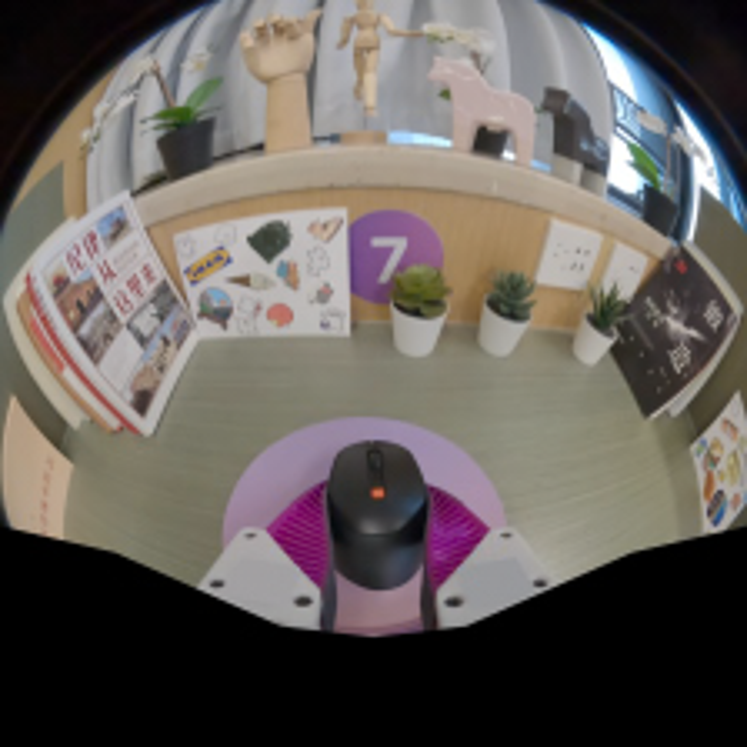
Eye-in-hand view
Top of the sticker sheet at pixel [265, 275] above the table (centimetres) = 14.1
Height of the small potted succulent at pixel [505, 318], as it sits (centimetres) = 9.2
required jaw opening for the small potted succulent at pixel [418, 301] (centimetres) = 5.5
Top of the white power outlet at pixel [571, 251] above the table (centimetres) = 15.5
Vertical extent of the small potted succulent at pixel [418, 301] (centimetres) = 9.2
